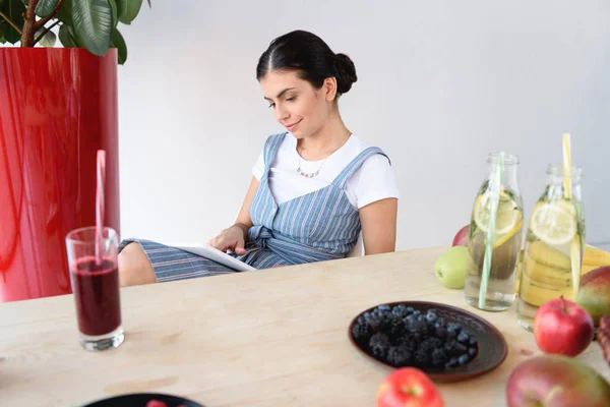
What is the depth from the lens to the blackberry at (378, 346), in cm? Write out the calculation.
Edges: (380, 332), (380, 356)
True size across the view ≈ 3.5 cm
Apparent size = 356 - 332 = 24 px
Focal length ≈ 550 px
Distance = focal length × true size / apparent size = 550 × 3.5 / 24 = 80.2 cm
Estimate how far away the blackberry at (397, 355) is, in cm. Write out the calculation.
Edges: (387, 355), (411, 355)
True size across the view ≈ 3.4 cm
Apparent size = 411 - 387 = 24 px
Distance = focal length × true size / apparent size = 550 × 3.4 / 24 = 77.9 cm
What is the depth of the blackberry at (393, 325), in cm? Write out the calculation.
Edges: (392, 314), (392, 335)
True size across the view ≈ 3.3 cm
Apparent size = 335 - 314 = 21 px
Distance = focal length × true size / apparent size = 550 × 3.3 / 21 = 86.4 cm
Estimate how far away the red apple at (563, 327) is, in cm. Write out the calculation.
Edges: (532, 327), (594, 327)
True size across the view ≈ 9.0 cm
Apparent size = 594 - 532 = 62 px
Distance = focal length × true size / apparent size = 550 × 9.0 / 62 = 79.8 cm
